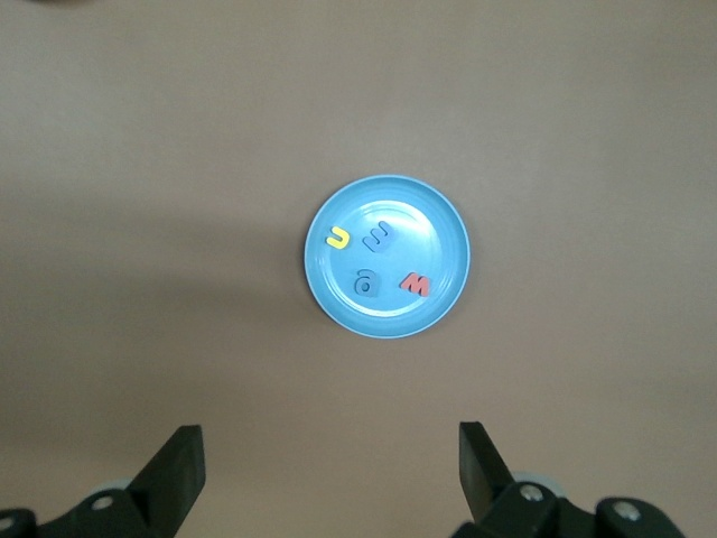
The distance from the camera to the surface at column 285, row 186 is 52.5 centimeters.
The real-world distance between the surface at column 623, row 454 and the surface at column 363, row 65 is approximately 61.3 centimeters.
From where the picture was taken, the surface at column 184, row 315 is about 54.8 centimeters away.
The camera is separated from the surface at column 65, row 404 by 56.3 centimeters.
In this photo, of the surface at column 363, row 65 and the surface at column 623, row 454, the more distant one is the surface at column 623, row 454.
The segment joining the surface at column 285, row 186 and the surface at column 240, row 45 has a length of 16.8 centimeters.
